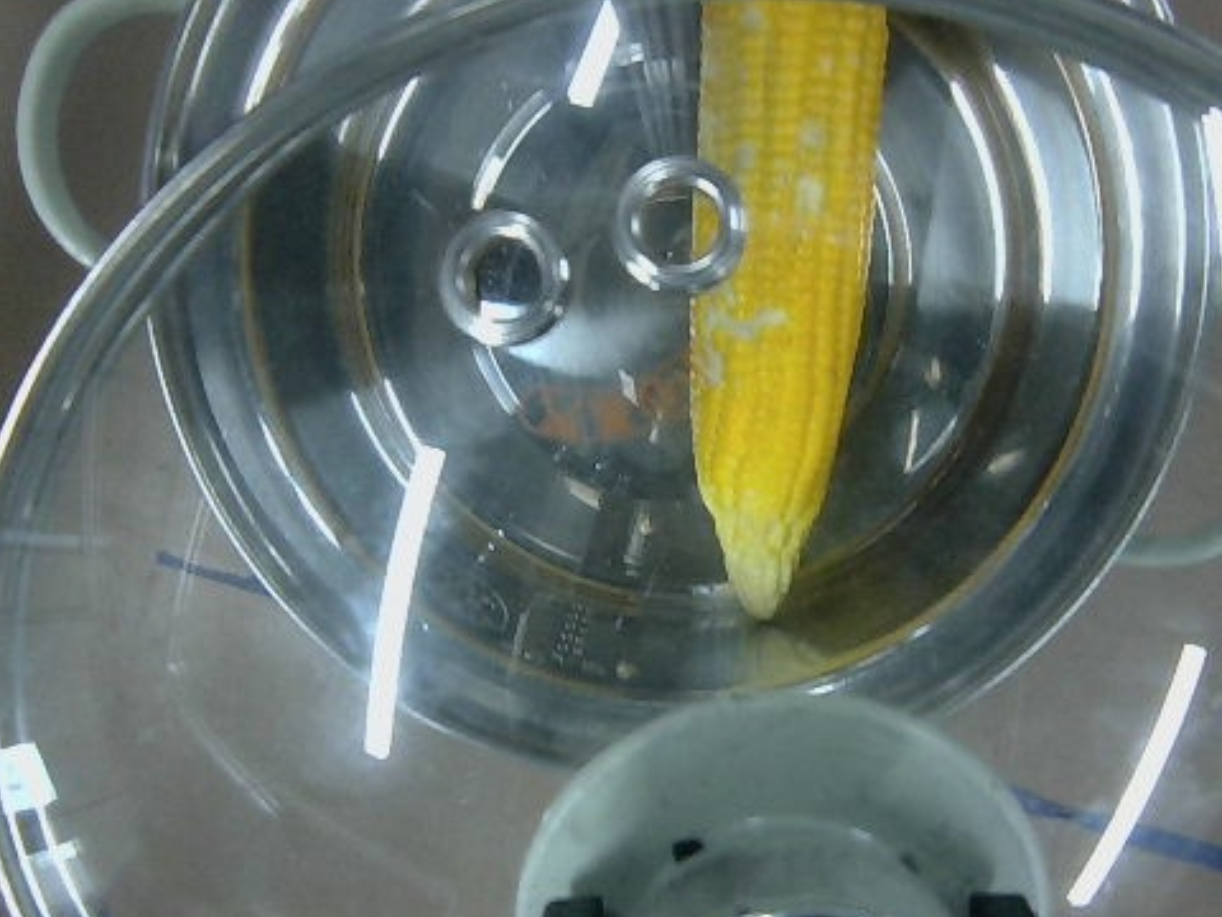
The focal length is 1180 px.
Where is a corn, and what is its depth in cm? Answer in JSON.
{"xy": [790, 90], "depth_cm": 29.0}
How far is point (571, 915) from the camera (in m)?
0.148
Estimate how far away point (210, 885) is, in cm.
39.2
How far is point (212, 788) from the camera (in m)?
0.401
